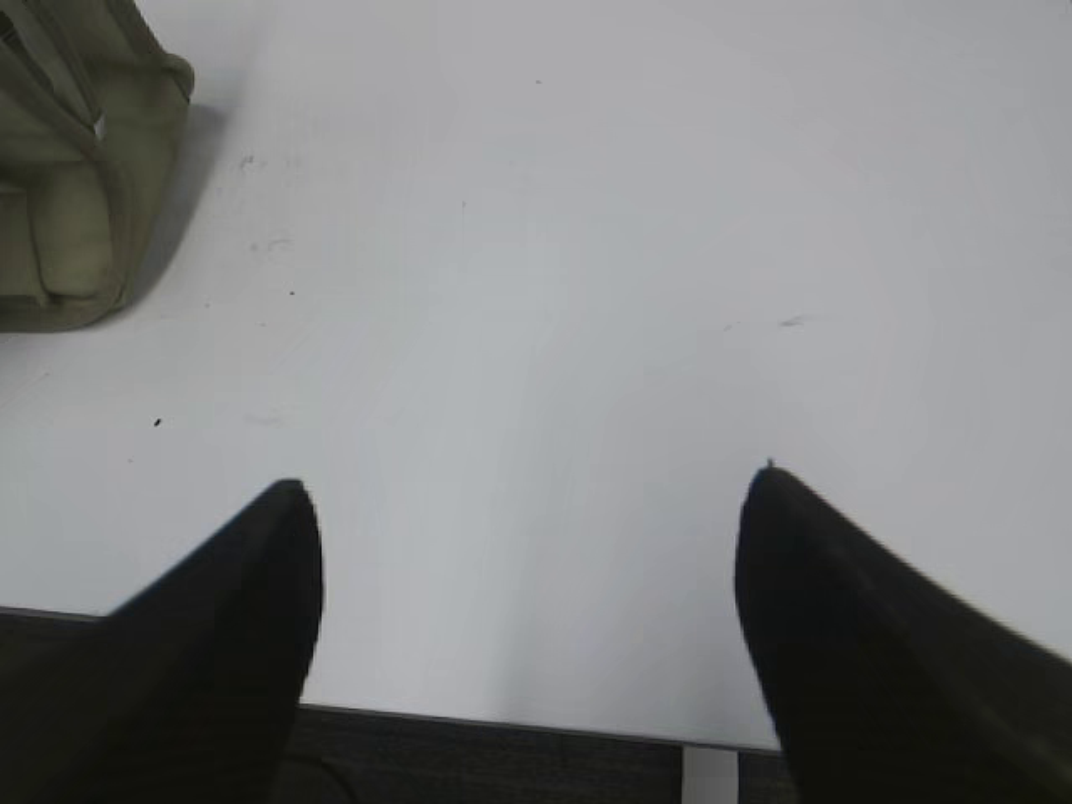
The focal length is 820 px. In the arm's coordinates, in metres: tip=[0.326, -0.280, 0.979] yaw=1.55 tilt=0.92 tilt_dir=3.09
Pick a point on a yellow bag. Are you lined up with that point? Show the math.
Yellow bag: pixel (76, 186)
Going straight down, the gripper lands at: (498, 711)
Error right in the picture ≈ -0.186 m
Error up in the picture ≈ 0.211 m
Picture right, in the arm's axes = (cos(yaw), sin(yaw)) = (cos(1.55), sin(1.55)) = (0.021, 1.000)
Picture up, in the arm's axes = (-sin(yaw), cos(yaw)) = (-1.000, 0.021)
Move = error right × picture right + error up × picture up = -0.186 × (0.021, 1.000) + 0.211 × (-1.000, 0.021) = (-0.215, -0.182) m
New position = tip + move = (0.326, -0.280) + (-0.215, -0.182) = (0.111, -0.462) m
Distance to move = √((-0.215)² + (-0.182)²) = 0.282 m
Lined up (within 0.02 m)? 0.282 ≥ 0.02, so no
